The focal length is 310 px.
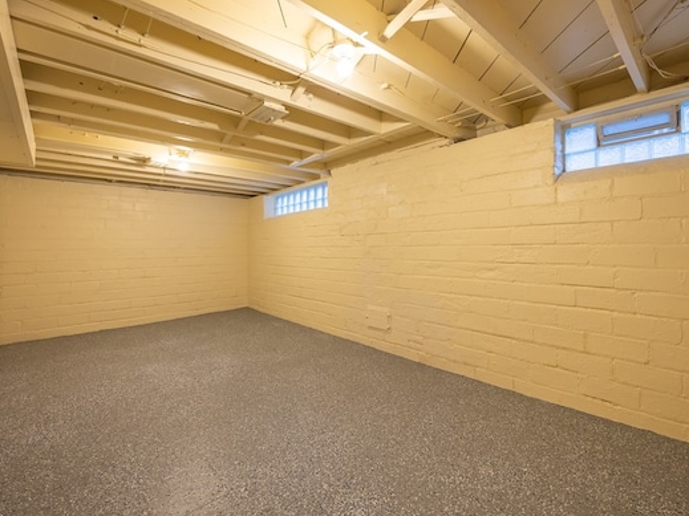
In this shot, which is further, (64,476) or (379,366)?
(379,366)

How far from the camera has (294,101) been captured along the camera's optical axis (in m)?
2.11

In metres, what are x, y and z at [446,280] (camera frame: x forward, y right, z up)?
(2.73, 0.92, -0.20)

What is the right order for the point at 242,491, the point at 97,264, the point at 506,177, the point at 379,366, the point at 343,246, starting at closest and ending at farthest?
the point at 242,491
the point at 506,177
the point at 379,366
the point at 343,246
the point at 97,264

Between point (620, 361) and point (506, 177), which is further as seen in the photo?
point (506, 177)

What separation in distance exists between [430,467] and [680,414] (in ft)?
4.86

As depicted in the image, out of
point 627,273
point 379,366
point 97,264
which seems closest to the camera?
point 627,273

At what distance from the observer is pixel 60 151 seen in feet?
10.5

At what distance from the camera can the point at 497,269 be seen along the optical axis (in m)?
2.41

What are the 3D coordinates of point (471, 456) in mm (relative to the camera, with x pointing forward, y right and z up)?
(1612, 668, -1032)

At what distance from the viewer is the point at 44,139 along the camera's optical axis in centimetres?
286

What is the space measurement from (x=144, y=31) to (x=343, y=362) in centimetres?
274

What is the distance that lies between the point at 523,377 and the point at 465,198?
4.79 feet

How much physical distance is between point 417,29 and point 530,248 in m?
1.63

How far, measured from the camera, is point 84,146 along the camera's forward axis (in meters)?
3.04

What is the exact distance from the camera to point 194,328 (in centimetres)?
442

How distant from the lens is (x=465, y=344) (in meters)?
2.60

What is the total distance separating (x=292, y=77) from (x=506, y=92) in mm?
1488

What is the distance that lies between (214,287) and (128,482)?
4221 mm

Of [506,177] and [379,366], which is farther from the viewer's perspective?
[379,366]

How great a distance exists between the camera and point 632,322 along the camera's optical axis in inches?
72.3

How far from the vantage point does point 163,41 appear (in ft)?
5.33

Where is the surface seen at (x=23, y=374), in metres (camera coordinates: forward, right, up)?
(2.82, -2.78, -1.01)
